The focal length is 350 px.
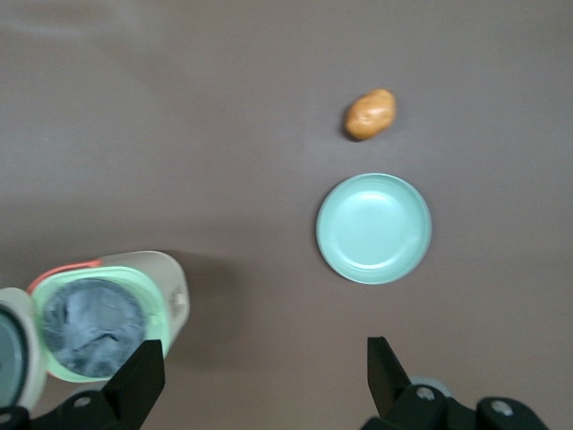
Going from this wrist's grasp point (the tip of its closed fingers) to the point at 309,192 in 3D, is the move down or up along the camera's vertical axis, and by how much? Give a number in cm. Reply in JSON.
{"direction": "up", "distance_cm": 9.6}

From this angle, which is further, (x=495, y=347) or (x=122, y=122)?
(x=495, y=347)

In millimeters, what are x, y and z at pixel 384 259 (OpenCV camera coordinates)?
(172, 80, 630)

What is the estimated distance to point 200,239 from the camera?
0.63m

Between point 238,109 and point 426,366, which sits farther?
point 426,366

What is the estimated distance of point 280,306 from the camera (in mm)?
644

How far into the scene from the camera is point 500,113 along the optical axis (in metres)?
0.61

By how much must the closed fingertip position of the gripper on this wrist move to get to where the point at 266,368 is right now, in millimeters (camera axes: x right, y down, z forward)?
(-36, 238, 500)

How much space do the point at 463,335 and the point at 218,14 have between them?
0.74 m

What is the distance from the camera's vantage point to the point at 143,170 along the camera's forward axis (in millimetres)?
615

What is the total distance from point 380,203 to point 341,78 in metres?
0.23

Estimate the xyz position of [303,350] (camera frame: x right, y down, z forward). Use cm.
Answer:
(2.4, 25.6, 65.2)

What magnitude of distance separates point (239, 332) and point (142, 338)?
8.58 inches

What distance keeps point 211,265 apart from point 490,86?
1.954ft

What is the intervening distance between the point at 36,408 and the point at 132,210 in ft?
1.41

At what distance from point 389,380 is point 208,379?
0.64m

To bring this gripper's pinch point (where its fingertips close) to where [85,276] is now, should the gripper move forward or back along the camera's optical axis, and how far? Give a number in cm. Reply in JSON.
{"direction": "forward", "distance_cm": 30.1}

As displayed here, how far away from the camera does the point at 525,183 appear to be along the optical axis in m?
0.63

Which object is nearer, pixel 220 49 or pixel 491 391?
pixel 220 49

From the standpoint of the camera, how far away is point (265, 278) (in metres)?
0.64

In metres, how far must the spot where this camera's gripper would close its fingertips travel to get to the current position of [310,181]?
0.48

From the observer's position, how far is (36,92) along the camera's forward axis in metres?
0.60

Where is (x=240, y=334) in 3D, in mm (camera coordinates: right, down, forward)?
(-94, 224, 648)

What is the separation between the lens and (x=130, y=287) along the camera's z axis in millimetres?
459

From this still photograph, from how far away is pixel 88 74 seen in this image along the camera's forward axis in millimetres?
598
